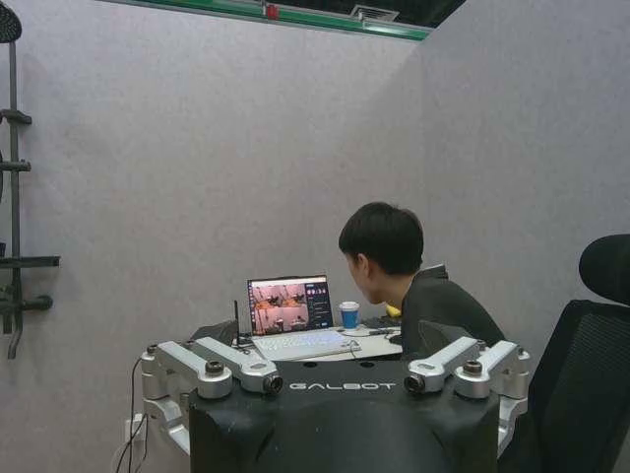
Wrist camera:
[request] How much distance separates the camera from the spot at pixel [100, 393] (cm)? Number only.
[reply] 155.9
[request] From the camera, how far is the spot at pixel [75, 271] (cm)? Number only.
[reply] 154.6
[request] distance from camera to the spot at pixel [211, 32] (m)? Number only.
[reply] 1.722
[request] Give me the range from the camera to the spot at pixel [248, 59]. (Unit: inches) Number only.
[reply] 69.6
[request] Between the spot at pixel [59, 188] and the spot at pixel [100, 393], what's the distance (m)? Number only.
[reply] 0.849
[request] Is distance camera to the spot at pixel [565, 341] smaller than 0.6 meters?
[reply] no
